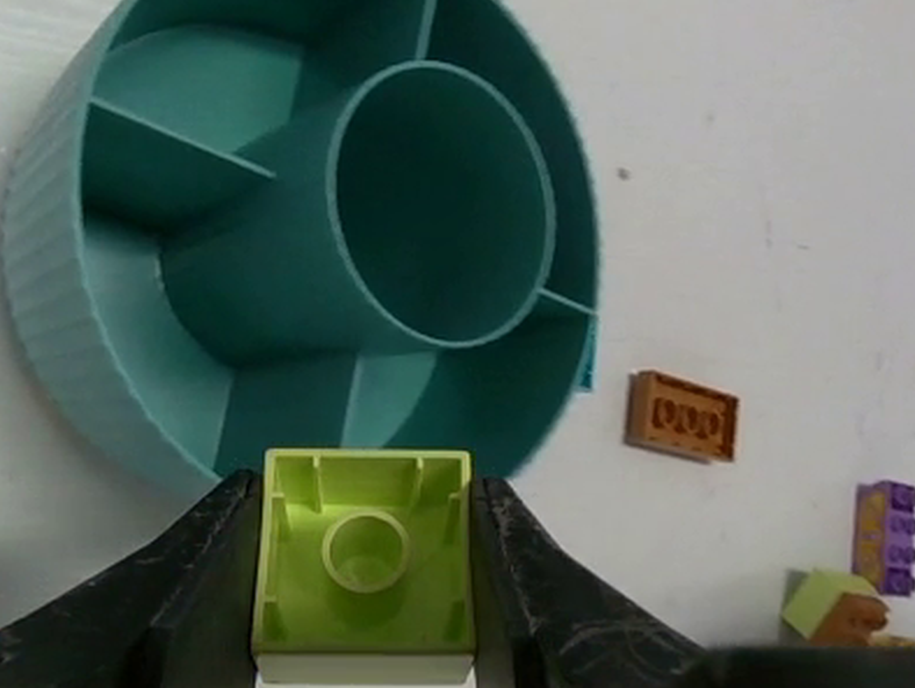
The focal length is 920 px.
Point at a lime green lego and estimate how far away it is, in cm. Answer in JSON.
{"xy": [365, 570], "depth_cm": 13.8}
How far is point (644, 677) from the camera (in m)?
0.071
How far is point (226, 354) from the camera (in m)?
0.261
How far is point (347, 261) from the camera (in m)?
0.183
